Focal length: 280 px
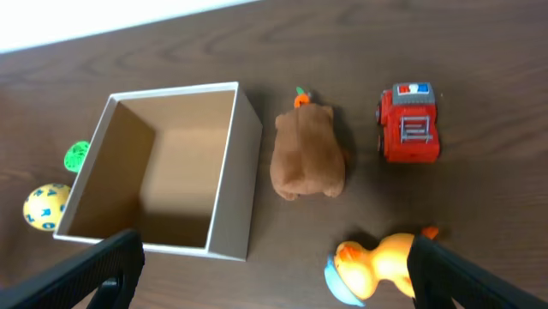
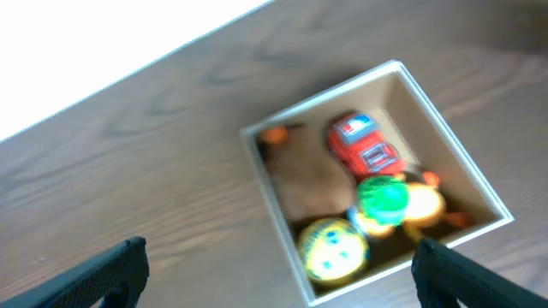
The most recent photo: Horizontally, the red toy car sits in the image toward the right.
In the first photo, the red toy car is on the right.
